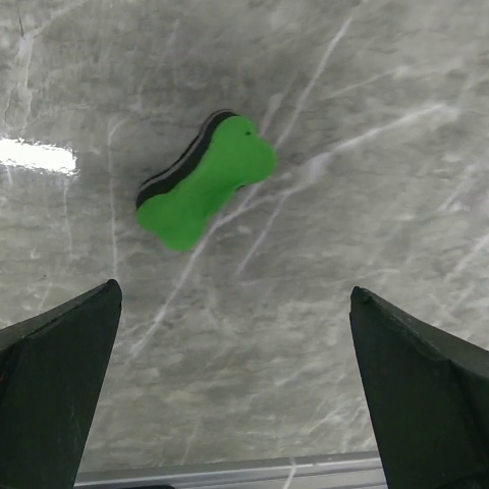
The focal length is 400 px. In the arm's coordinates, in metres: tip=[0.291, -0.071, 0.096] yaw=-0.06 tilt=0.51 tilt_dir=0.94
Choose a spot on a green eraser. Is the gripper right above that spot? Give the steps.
Green eraser: at (206, 183)
Going straight down, the gripper lands at: (203, 226)
Gap right in the picture ≈ 0.002 m
Gap up in the picture ≈ 0.023 m
Picture right, in the arm's axes = (cos(yaw), sin(yaw)) = (cos(-0.06), sin(-0.06)) = (0.998, -0.060)
Picture up, in the arm's axes = (-sin(yaw), cos(yaw)) = (0.060, 0.998)
Move = gap right × picture right + gap up × picture up = 0.002 × (0.998, -0.060) + 0.023 × (0.060, 0.998) = (0.003, 0.023) m
Target = tip + move = (0.291, -0.071) + (0.003, 0.023) = (0.294, -0.048) m
Length of the move = √(0.003² + 0.023²) = 0.023 m
Lined up (within 0.02 m)? 0.023 ≥ 0.02, so no
